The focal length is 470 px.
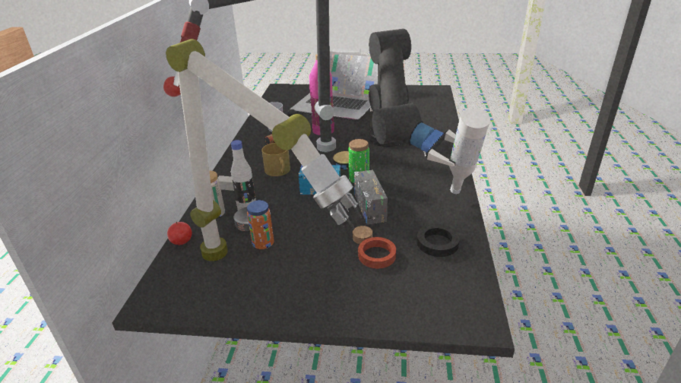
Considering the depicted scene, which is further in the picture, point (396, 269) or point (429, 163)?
point (429, 163)

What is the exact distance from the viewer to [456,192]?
1.449m

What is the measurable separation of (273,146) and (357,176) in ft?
1.245

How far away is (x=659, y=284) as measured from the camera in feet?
7.902

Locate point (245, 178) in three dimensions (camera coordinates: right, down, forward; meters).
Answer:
(-0.281, -0.037, 1.391)

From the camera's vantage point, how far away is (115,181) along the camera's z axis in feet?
4.412

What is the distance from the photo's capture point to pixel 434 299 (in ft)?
3.712

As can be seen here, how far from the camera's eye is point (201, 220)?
3.935ft

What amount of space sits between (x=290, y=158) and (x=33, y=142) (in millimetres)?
863

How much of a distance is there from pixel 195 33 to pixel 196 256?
0.704 m

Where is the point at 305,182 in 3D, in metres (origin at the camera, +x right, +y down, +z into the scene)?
(-0.113, -0.030, 1.509)

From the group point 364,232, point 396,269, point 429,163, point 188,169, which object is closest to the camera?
point 396,269

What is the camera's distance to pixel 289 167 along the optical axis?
1.669 metres

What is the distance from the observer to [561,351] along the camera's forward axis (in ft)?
6.845

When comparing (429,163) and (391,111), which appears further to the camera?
(429,163)

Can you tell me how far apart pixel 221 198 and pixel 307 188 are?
0.273m

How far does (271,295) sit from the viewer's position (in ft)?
3.808

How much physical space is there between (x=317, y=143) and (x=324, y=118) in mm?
112

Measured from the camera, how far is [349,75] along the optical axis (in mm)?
2209

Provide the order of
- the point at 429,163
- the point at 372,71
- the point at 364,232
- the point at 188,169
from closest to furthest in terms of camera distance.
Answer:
the point at 364,232
the point at 429,163
the point at 188,169
the point at 372,71

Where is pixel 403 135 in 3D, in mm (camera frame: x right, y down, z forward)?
(185, -165, 1391)

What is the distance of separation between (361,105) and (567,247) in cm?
149.3
